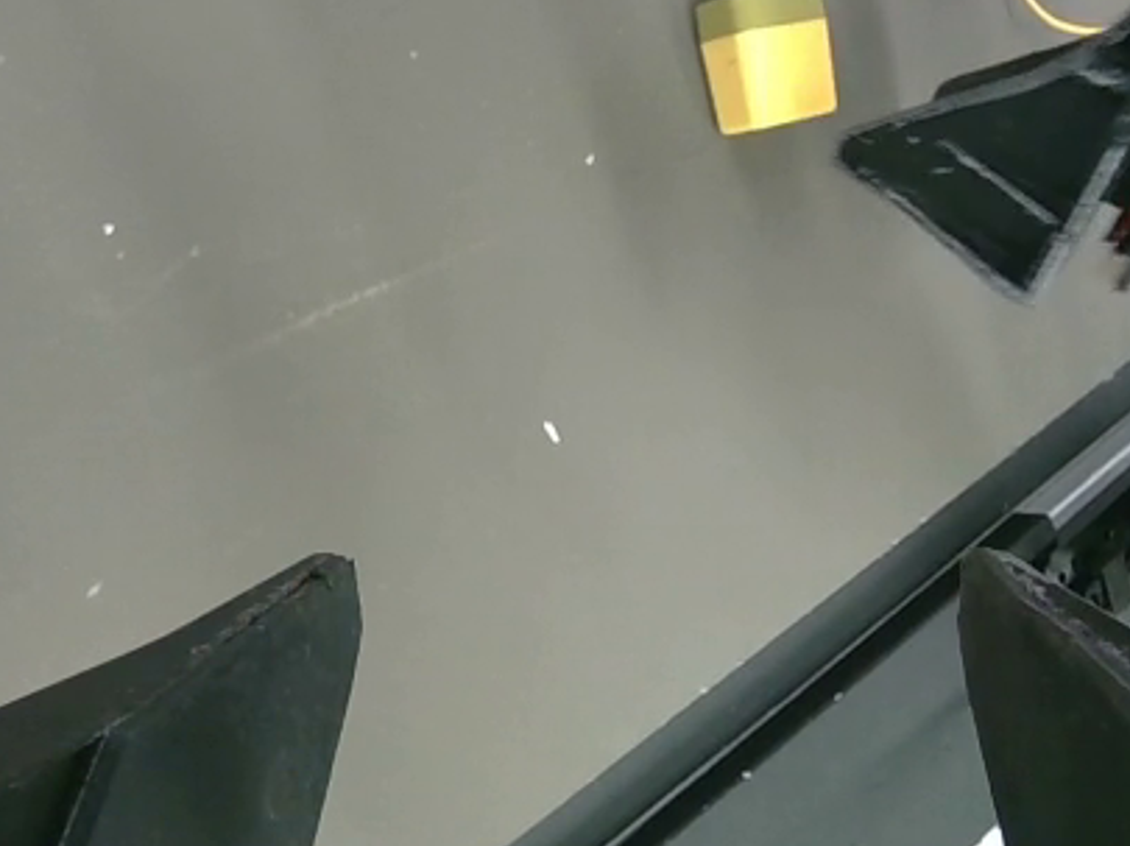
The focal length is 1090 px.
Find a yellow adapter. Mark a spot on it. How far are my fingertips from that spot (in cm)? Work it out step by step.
Where the fingertips would meet: pixel (654, 578), depth ≈ 14.9 cm
Yellow adapter: pixel (765, 37), depth ≈ 36.2 cm
Forward = object depth − fingertip depth = 36.2 − 14.9 = 21.3 cm
Right of the fingertips ≈ 3.8 cm
Down from the fingertips ≈ -15.2 cm
Straight-line distance = √(forward² + right² + down²) = √(21.3² + 3.8² + (-15.2)²) = 26.4 cm
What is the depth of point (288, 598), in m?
0.123
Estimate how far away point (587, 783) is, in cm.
37.8
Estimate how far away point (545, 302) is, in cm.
35.2
